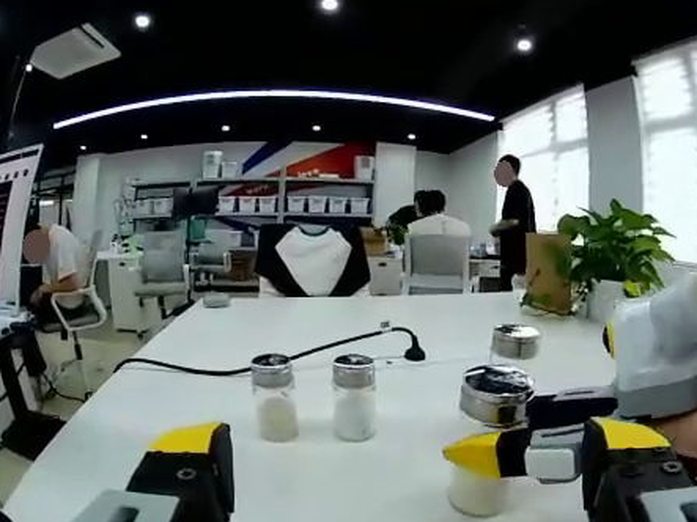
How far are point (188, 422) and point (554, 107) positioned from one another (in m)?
3.907

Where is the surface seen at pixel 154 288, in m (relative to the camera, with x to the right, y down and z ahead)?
(-1.761, 0.211, 2.605)

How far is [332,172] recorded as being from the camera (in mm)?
5175

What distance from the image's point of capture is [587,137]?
2301 millimetres

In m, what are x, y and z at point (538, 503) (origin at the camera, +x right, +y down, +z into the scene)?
(0.148, 0.204, 0.185)

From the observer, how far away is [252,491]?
230 millimetres

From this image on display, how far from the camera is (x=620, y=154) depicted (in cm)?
192.2

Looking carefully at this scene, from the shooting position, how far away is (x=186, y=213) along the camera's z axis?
3.431 metres

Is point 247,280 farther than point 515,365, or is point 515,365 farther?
point 247,280

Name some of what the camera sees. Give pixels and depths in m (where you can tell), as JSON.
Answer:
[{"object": "seasoning bottle", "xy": [477, 496], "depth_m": 0.183}, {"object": "big white table", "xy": [368, 521], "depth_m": 0.198}, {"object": "black cable", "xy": [334, 343]}]

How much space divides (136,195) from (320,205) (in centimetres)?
334.9

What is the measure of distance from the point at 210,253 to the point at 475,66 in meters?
3.657

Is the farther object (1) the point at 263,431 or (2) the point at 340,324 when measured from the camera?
(2) the point at 340,324

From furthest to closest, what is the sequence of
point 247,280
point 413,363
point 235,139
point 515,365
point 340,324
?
point 235,139
point 247,280
point 340,324
point 413,363
point 515,365

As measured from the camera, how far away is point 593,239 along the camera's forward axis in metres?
0.709

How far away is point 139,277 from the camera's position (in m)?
2.686

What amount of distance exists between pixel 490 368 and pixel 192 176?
565.8cm

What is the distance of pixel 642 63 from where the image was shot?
151.6cm
